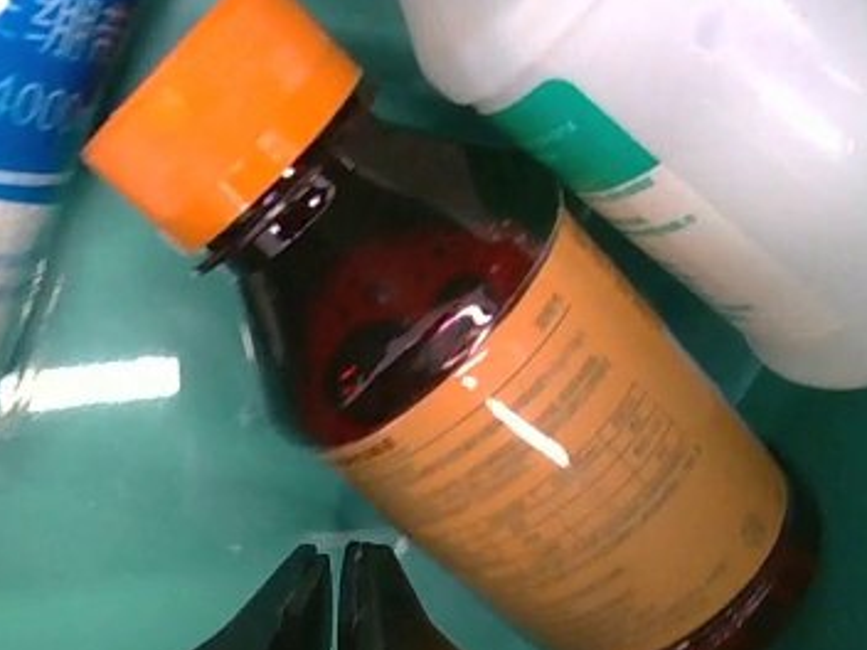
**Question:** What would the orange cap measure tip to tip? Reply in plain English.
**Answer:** 2.6 centimeters or so.

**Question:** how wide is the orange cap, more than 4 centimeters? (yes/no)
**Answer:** no

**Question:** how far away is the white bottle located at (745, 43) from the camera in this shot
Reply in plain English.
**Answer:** It's about 9.0 centimeters away.

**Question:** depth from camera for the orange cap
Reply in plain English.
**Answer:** Depth: 9.3 centimeters.

